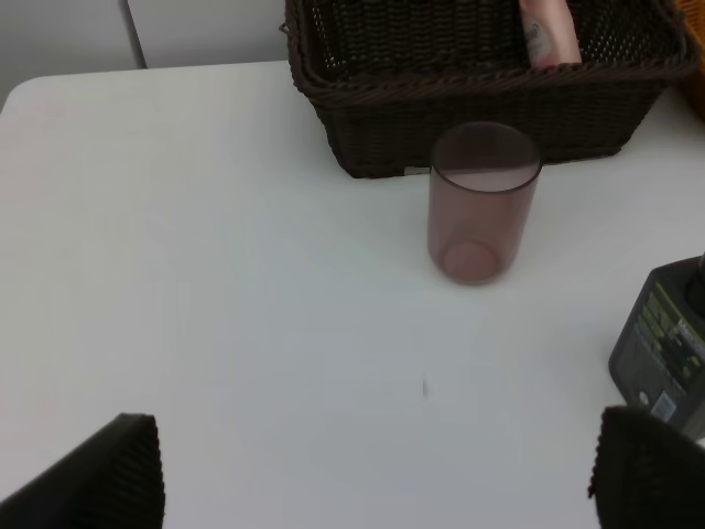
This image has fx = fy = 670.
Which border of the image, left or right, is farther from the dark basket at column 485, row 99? left
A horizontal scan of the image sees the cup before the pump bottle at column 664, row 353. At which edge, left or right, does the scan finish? right
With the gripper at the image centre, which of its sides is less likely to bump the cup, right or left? left
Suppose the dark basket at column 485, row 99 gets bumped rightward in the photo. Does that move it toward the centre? no
